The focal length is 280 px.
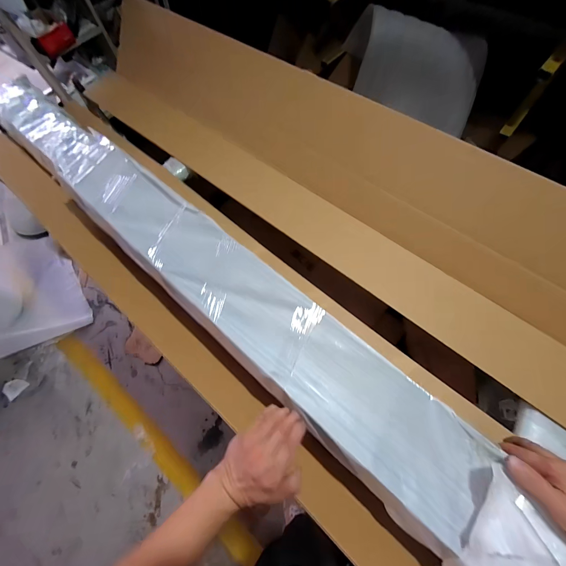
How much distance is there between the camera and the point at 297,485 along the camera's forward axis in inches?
15.13

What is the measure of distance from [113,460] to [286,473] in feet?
4.666

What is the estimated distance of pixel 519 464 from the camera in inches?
14.43

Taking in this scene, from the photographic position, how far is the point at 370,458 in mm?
394

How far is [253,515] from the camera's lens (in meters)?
1.174

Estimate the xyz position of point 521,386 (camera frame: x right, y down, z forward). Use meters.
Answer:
(0.495, 0.214, 0.584)

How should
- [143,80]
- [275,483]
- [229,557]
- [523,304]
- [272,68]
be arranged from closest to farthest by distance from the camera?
[275,483], [523,304], [272,68], [143,80], [229,557]

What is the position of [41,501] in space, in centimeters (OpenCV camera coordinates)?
(-110.8, 99.9, 129.3)

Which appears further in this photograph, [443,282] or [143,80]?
[143,80]

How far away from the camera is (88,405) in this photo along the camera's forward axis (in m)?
1.465

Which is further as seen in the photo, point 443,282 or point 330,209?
point 330,209

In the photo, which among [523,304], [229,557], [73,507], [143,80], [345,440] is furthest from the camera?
[73,507]

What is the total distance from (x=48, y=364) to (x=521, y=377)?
208.1cm

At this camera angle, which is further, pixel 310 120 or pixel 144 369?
pixel 144 369

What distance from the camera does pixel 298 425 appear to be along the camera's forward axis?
40.1 cm

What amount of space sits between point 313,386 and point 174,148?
2.777 feet

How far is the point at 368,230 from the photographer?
0.810m

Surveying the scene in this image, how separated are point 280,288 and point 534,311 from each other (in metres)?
0.602

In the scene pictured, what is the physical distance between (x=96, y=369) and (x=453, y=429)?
1.739m

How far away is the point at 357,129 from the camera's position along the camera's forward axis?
771mm

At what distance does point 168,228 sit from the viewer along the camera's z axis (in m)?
0.581

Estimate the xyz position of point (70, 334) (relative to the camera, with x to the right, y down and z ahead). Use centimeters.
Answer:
(-121.9, 29.7, 161.6)

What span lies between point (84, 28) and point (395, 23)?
1.316 meters
